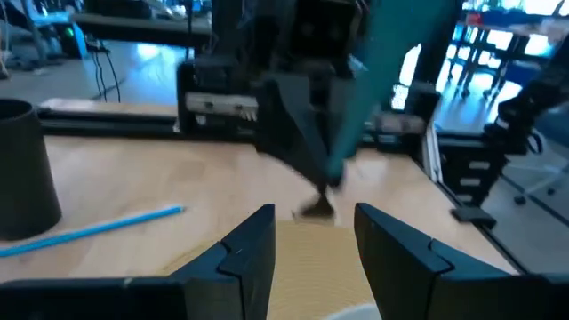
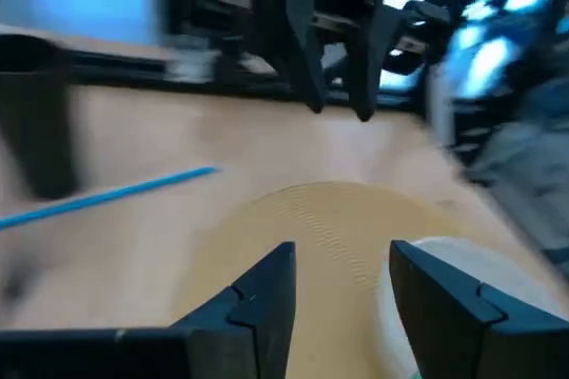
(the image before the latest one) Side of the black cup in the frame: left.
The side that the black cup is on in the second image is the left.
